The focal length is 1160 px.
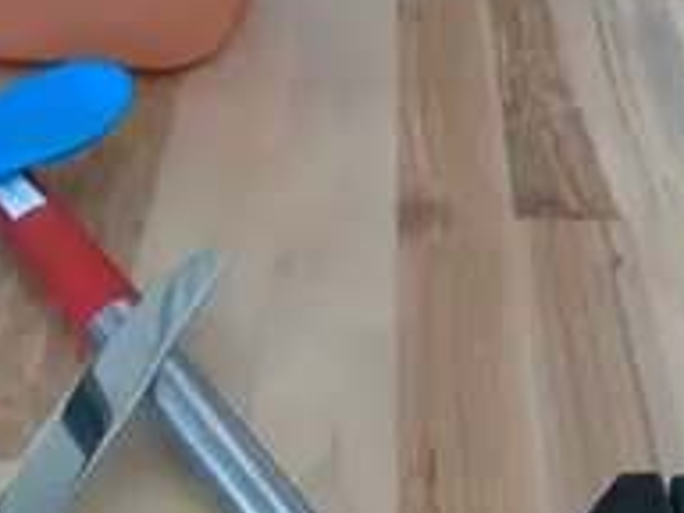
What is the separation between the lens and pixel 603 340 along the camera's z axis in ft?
1.24

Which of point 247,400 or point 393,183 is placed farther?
point 393,183

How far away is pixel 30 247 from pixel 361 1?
0.757 ft

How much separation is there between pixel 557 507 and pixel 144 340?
132 millimetres

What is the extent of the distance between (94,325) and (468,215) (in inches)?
5.52

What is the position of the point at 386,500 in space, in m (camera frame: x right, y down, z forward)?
(0.013, 0.069, 0.327)

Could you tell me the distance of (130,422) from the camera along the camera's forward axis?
0.35 metres

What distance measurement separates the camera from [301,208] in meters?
0.44

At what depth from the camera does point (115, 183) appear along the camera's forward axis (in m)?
0.45

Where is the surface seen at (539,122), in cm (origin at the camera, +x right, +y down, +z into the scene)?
(8.3, -5.6, 48.1)

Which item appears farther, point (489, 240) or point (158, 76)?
point (158, 76)

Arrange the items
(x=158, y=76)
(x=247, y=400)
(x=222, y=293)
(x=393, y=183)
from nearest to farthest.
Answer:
(x=247, y=400) → (x=222, y=293) → (x=393, y=183) → (x=158, y=76)

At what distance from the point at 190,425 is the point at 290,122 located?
0.589 ft

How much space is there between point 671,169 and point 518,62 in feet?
0.32

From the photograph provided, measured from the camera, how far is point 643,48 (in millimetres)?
530

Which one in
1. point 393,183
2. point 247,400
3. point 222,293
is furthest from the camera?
point 393,183

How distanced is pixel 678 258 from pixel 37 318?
218mm

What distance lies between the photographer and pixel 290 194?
0.45 meters

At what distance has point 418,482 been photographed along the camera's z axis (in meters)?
0.33

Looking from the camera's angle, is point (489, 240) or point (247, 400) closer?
point (247, 400)

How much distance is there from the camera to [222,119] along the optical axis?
19.12 inches

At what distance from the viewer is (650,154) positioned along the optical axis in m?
0.46

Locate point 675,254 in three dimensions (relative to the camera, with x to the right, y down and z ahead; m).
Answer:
(0.122, -0.001, 0.411)
